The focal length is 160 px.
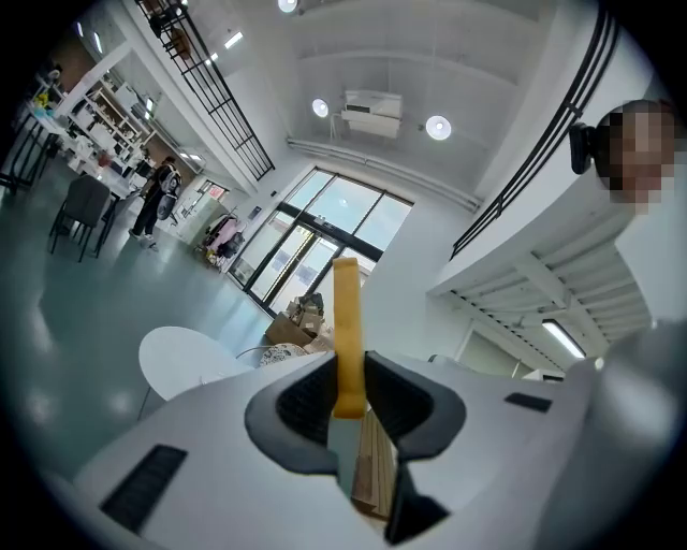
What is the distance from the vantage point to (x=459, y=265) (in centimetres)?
187.8

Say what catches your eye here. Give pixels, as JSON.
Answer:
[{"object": "bread", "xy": [347, 333]}]

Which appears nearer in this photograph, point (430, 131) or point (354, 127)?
point (430, 131)

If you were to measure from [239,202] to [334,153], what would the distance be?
334.6cm

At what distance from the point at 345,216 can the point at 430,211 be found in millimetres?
2150

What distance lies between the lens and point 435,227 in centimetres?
333.0

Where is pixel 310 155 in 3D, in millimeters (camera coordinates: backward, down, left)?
(-4682, -3976, 1179)

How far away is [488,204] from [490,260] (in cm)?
221.9

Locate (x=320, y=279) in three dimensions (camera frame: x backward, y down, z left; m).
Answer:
(-3.682, 0.154, 0.583)

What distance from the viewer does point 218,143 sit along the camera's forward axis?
271.2cm

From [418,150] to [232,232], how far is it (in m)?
5.392

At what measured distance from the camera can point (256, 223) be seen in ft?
13.604

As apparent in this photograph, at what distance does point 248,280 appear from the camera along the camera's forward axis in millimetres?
3885

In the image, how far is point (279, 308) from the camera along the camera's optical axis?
11.847 ft

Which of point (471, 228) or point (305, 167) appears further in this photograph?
point (305, 167)

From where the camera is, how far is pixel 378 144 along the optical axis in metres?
4.098

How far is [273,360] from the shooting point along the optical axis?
104.0cm
